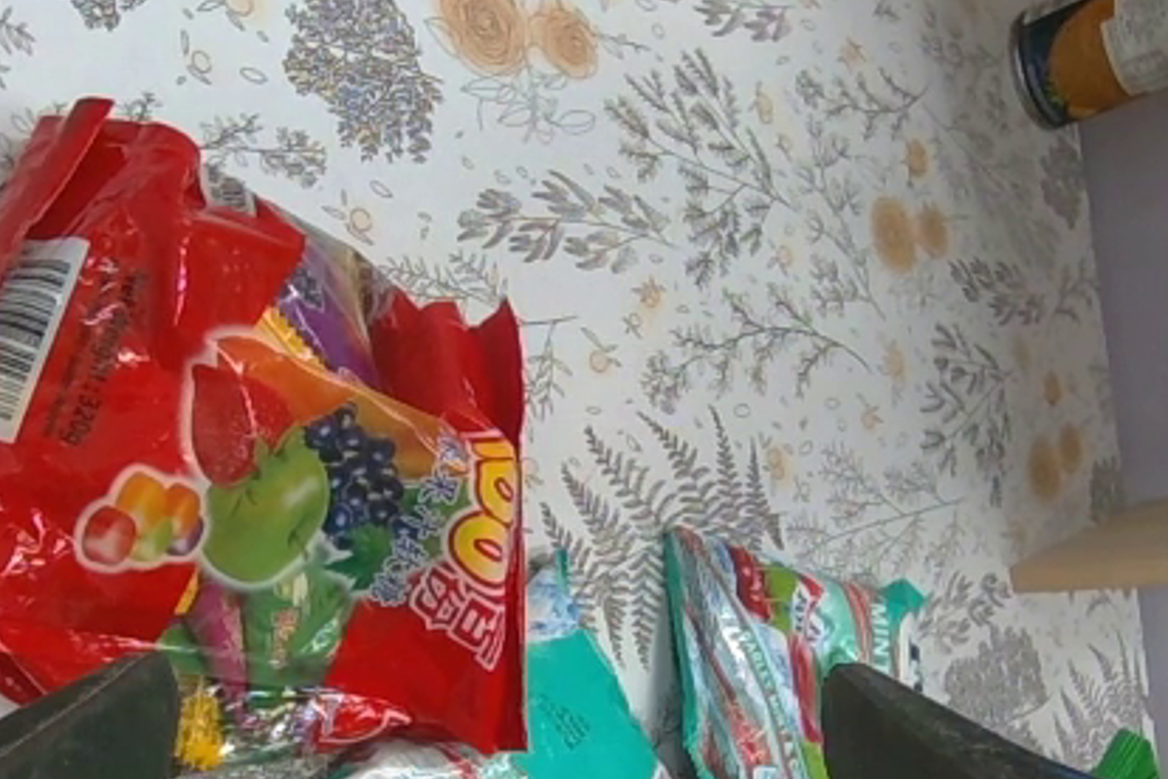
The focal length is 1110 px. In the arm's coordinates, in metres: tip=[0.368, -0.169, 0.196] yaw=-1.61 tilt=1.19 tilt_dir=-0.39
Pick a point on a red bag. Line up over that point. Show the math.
Red bag: pixel (153, 475)
Going straight down, the gripper lands at: (54, 713)
Offset right in the picture: about -0.003 m
Offset up in the picture: about 0.050 m
Picture right, in the arm's axes = (cos(yaw), sin(yaw)) = (cos(-1.61), sin(-1.61)) = (-0.039, -0.999)
Picture up, in the arm's axes = (-sin(yaw), cos(yaw)) = (0.999, -0.039)
Move = offset right * picture right + offset up * picture up = -0.003 * (-0.039, -0.999) + 0.050 * (0.999, -0.039) = (0.050, 0.001) m
New position = tip + move = (0.368, -0.169) + (0.050, 0.001) = (0.418, -0.168) m
Distance to move = sqrt(0.050^2 + 0.001^2) = 0.050 m
Already lined up (within 0.02 m)? 0.050 >= 0.02, so no
